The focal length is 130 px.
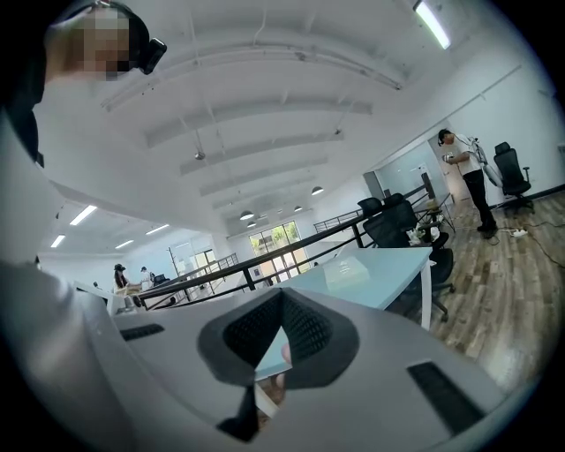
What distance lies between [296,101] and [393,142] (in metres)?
2.965

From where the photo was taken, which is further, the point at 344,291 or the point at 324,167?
the point at 324,167

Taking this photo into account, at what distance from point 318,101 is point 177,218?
4516mm

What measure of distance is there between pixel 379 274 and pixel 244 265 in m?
1.137

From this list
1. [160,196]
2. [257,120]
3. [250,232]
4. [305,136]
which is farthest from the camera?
[250,232]

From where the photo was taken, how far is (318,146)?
4.642m

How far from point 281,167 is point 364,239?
4.135 meters

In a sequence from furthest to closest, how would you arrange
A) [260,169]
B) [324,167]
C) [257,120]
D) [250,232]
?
[250,232] → [324,167] → [260,169] → [257,120]

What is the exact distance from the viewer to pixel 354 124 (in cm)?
361.0

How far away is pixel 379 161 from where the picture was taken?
356.2cm

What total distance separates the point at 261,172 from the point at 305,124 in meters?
2.497

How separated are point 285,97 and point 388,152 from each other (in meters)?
3.328

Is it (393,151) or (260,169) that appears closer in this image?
(393,151)

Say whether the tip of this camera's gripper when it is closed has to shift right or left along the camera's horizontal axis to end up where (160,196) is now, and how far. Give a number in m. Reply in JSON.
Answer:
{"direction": "left", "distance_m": 2.699}

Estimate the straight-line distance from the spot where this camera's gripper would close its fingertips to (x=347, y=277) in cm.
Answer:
71.5

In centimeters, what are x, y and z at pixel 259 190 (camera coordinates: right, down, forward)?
(-108.6, -150.3, 642.7)

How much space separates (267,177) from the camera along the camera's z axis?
5.463 m

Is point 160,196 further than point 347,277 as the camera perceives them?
Yes

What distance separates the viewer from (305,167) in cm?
552.7

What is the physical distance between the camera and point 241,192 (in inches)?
232.01

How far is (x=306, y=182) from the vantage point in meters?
6.866

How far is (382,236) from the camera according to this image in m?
1.095

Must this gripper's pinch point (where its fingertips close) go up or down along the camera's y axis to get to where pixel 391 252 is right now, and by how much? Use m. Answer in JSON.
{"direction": "down", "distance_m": 0.186}

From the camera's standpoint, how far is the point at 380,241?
3.479 feet

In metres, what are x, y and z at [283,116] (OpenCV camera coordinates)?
(0.051, -2.611, 2.834)

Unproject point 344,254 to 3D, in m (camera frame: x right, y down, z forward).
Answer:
(0.633, 0.345, 1.234)

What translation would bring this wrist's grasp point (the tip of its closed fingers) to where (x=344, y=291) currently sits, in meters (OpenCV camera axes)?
(0.346, 0.332, 0.516)
